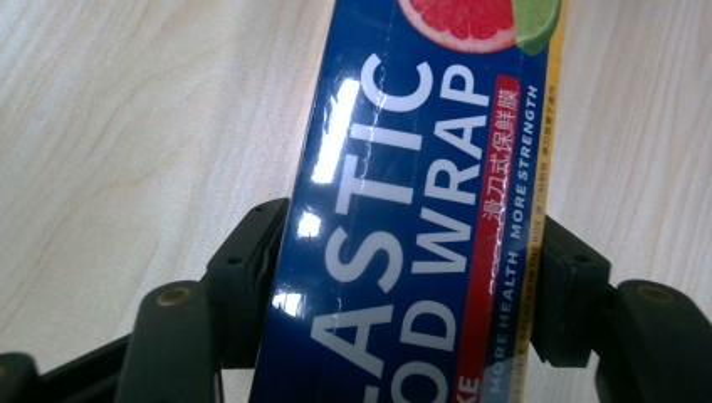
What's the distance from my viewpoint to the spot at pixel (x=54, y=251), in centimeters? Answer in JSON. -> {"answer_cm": 11}
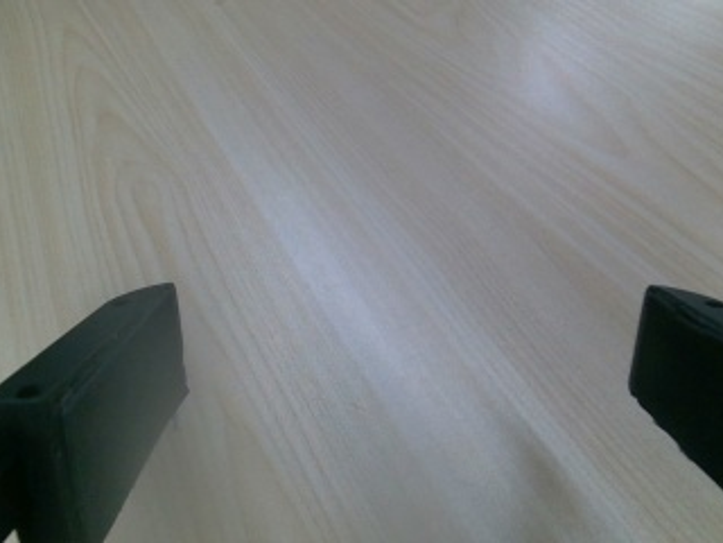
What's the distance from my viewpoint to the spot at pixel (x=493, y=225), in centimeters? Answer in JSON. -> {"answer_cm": 17}
